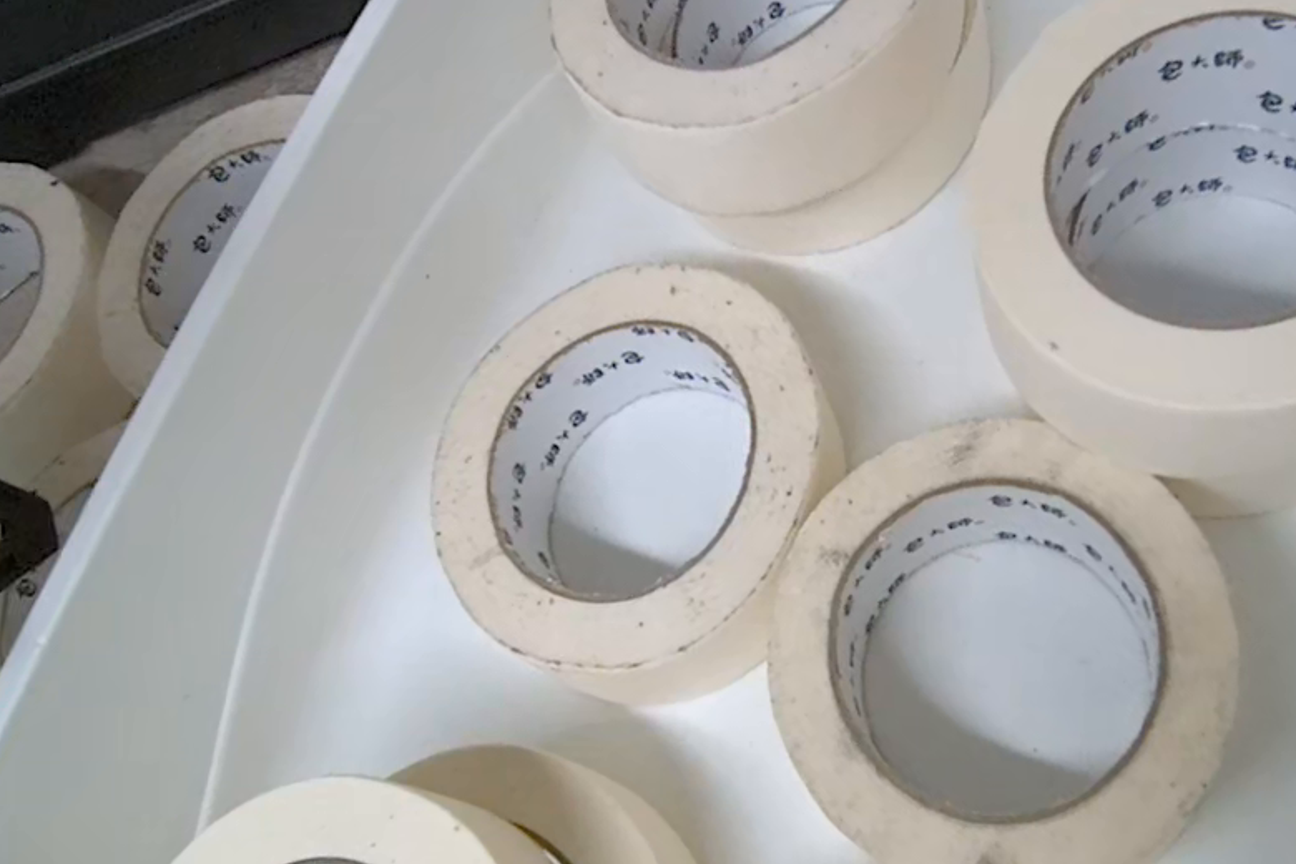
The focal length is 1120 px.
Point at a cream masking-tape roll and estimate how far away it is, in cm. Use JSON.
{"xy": [168, 238], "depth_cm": 39.7}
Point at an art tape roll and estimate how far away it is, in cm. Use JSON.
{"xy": [1243, 155], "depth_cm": 31.6}
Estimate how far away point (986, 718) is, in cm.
30.2
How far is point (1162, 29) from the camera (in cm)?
27.0
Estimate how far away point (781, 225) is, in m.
0.342
